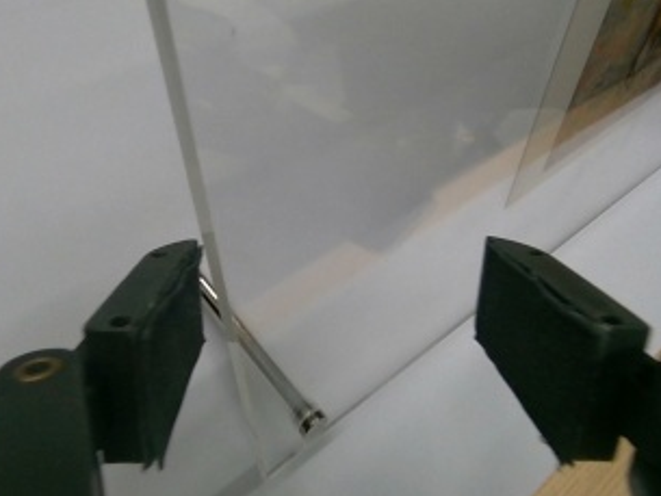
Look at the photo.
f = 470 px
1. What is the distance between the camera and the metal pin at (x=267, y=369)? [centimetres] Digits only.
12.8
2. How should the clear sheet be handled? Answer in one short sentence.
Hold it gently by its edges to avoid scratching or cracking it.
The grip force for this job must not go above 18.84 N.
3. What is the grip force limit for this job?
18.84 N
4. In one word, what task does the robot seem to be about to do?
Grasping
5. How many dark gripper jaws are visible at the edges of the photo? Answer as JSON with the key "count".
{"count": 2}
